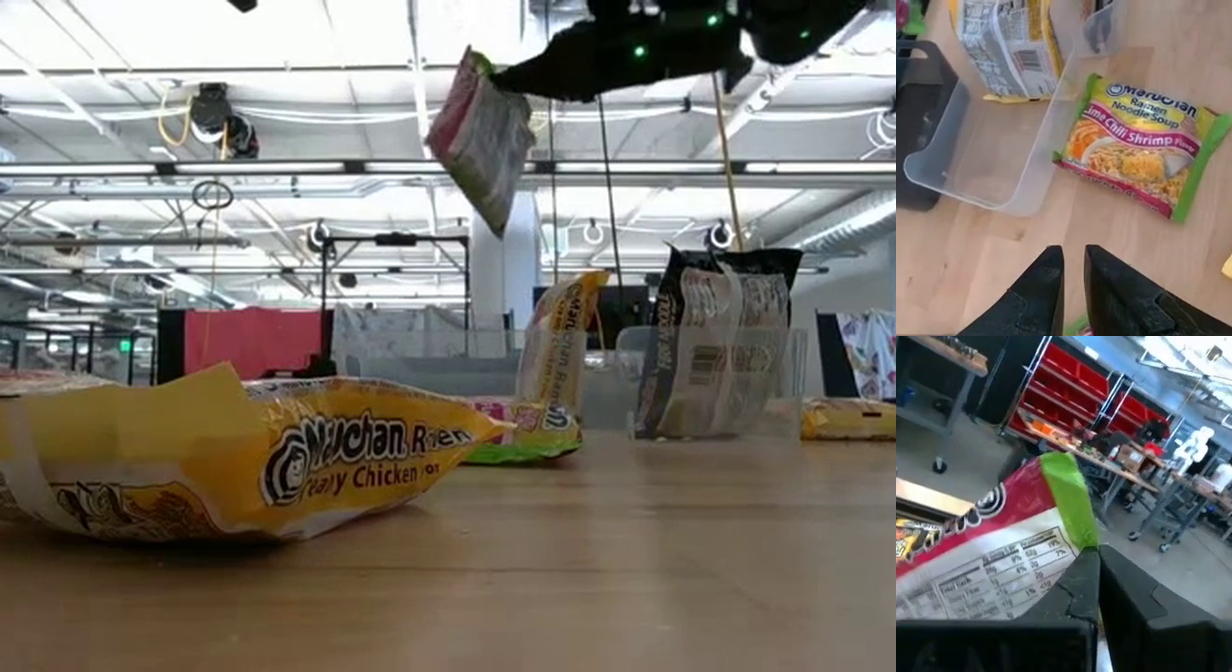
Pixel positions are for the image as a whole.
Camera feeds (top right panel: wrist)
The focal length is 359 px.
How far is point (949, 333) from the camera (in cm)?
39.6
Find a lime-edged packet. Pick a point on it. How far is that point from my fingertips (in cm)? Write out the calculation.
Where the fingertips would meet: at (1076, 264), depth ≈ 11.0 cm
Lime-edged packet: at (1143, 146), depth ≈ 34.3 cm
Forward = object depth - fingertip depth = 34.3 - 11.0 = 23.3 cm
Right of the fingertips ≈ 8.5 cm
Down from the fingertips ≈ -7.3 cm
Straight-line distance = sqrt(forward^2 + right^2 + down^2) = sqrt(23.3^2 + 8.5^2 + (-7.3)^2) = 25.9 cm
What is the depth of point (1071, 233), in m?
0.38
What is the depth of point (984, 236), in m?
0.41
